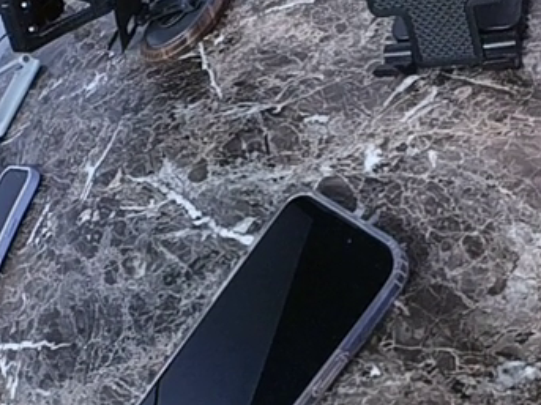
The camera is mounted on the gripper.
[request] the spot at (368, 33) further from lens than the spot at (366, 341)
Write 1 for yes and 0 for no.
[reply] 1
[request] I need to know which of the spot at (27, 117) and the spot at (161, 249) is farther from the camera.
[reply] It's the spot at (27, 117).
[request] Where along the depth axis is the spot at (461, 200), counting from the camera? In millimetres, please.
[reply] It's 213mm away.
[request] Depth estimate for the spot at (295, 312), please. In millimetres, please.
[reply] 222mm or so.
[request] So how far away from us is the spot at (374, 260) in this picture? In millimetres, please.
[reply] Close to 211mm.
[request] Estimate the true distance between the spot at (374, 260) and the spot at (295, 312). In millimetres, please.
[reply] roughly 40mm
